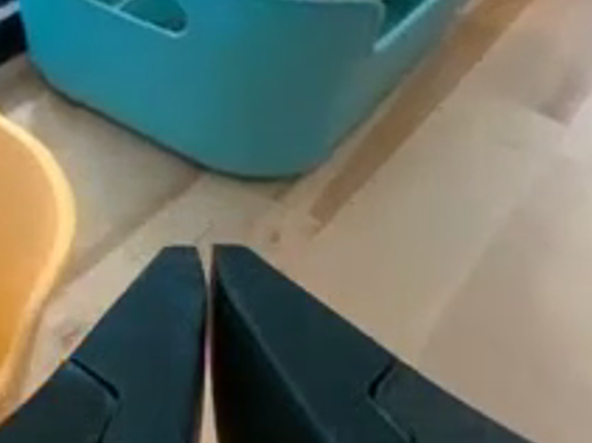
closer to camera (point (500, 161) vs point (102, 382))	Point (102, 382).
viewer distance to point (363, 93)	12 in.
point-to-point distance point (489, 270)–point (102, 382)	9 in.
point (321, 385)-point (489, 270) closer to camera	Point (321, 385).
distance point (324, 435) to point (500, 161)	11 in.
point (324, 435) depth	3 in.
